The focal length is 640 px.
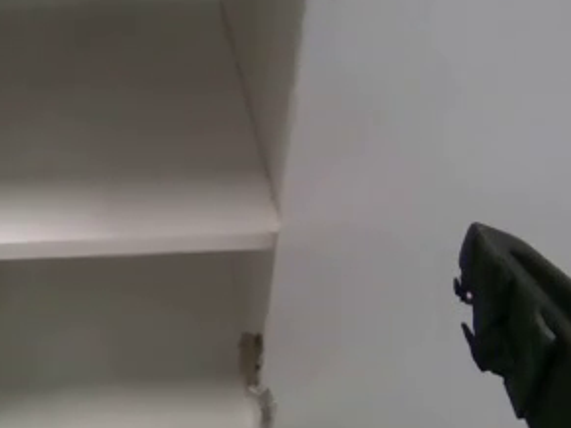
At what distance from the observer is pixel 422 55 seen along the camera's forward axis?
0.272 meters

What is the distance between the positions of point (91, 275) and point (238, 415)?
0.787 ft

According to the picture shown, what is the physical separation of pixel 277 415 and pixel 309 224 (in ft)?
0.676

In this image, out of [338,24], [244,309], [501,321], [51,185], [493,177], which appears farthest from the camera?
[244,309]

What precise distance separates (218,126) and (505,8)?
1.123ft

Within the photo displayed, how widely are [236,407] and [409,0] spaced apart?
47.0cm

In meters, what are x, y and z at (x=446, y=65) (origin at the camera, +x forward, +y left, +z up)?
(0.256, -0.058, 0.055)

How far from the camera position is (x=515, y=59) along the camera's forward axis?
0.719ft

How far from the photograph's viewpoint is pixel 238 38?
60.1cm

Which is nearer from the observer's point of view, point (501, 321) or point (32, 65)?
point (501, 321)

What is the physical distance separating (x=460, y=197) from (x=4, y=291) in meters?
0.598

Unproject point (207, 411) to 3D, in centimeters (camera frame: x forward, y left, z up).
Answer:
(63.2, 8.0, -20.0)

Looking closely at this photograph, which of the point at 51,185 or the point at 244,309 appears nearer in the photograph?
the point at 51,185

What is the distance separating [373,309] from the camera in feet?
1.129

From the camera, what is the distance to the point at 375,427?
0.355 m

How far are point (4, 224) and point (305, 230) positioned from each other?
219 millimetres

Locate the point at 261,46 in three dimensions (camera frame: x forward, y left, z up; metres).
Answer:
(0.517, 0.021, 0.131)

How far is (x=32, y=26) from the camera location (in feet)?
2.154

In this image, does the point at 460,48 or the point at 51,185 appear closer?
the point at 460,48

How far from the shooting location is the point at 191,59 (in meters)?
0.610

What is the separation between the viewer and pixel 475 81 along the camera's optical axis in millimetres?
240

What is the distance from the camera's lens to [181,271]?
2.425 ft

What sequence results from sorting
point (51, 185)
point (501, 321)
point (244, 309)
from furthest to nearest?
point (244, 309)
point (51, 185)
point (501, 321)
